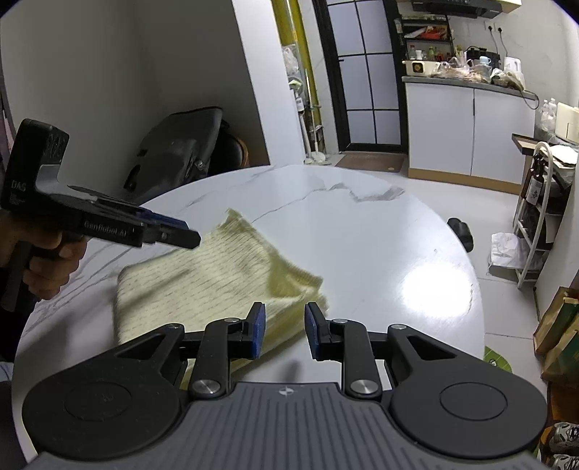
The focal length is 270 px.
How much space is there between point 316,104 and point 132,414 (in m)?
2.67

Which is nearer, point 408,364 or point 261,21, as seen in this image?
point 408,364

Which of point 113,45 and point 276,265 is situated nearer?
point 276,265

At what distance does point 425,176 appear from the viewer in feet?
5.90

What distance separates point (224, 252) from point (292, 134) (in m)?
0.88

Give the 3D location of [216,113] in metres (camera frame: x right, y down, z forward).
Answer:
(-0.220, -0.410, 0.750)

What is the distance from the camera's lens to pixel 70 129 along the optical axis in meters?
0.63

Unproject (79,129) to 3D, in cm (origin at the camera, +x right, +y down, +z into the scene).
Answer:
(-72.3, -40.2, 65.7)

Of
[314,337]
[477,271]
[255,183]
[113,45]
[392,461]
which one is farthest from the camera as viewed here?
[477,271]

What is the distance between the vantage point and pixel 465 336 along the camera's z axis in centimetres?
15.2

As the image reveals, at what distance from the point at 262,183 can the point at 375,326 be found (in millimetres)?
315

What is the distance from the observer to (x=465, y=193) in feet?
5.23

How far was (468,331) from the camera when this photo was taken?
0.505 feet

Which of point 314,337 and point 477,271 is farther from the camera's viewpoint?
point 477,271

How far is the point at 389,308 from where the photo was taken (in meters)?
0.19

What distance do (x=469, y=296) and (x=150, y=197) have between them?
86.7cm

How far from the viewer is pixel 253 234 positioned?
0.27 meters

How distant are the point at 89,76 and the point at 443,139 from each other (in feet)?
6.70

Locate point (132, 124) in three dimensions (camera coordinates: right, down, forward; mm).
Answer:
(-599, -465, 840)

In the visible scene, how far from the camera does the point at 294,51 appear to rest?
1950 millimetres

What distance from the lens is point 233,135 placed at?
833 millimetres

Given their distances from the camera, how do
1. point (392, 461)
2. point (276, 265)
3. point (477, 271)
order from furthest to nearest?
point (477, 271) → point (276, 265) → point (392, 461)

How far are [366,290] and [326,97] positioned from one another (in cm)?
250.7
